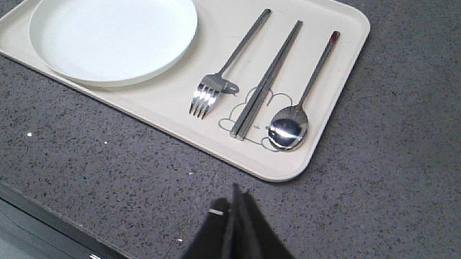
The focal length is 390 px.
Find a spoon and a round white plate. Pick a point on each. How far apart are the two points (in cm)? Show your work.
Spoon: at (287, 129), depth ≈ 38.1 cm
Round white plate: at (112, 27), depth ≈ 45.7 cm
Offset across the image ≈ 22.5 cm
Depth offset = 45.7 − 38.1 = 7.6 cm
Distance = √(offset across the image² + depth offset²) = √(22.5² + 7.6²) = 23.7 cm
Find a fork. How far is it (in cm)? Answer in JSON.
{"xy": [212, 84], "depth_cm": 40.9}
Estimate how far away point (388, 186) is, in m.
0.362
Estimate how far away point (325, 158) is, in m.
0.376
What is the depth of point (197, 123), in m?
0.392
